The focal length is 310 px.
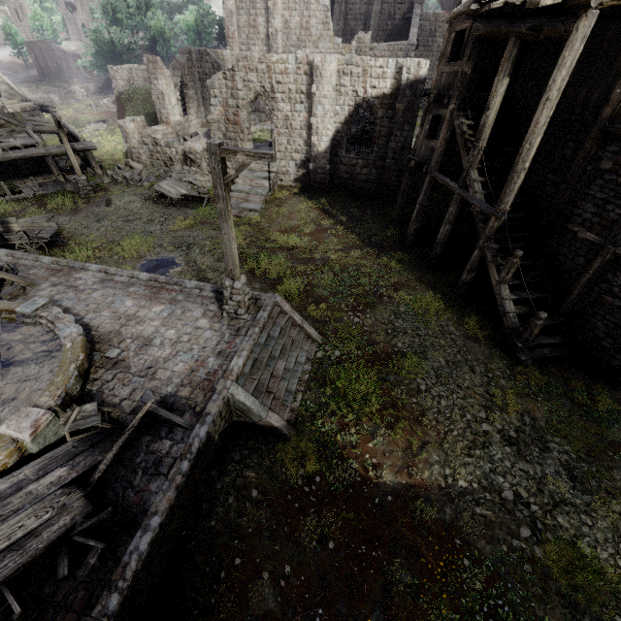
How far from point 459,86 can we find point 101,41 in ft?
216

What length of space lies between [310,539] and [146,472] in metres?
3.67

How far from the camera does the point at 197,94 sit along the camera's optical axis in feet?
95.5

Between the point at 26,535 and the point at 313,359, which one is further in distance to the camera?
the point at 313,359

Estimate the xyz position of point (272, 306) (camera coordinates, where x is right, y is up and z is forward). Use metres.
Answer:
(-1.23, 0.14, 9.96)

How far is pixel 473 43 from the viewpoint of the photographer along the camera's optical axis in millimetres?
11461

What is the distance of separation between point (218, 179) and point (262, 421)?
236 inches

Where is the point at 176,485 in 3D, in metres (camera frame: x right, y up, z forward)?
(-2.50, -3.26, 5.78)

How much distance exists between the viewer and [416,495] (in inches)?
288

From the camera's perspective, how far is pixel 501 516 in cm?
703

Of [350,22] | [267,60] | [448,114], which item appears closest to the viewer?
[448,114]

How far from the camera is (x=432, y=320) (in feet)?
39.8

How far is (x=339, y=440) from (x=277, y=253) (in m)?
10.1

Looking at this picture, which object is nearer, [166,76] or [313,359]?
[313,359]

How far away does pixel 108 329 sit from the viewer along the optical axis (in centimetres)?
901

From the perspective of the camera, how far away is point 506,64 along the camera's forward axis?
10.2m

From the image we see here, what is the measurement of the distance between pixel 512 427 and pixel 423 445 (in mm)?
2764

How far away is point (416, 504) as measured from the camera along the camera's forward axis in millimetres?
7105

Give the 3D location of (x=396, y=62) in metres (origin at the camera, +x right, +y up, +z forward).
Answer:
(4.71, 13.60, 17.03)

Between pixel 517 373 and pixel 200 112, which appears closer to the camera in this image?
pixel 517 373

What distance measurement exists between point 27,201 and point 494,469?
90.9ft

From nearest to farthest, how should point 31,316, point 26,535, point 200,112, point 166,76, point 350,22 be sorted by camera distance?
point 26,535
point 31,316
point 166,76
point 200,112
point 350,22

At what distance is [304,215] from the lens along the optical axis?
19.9m
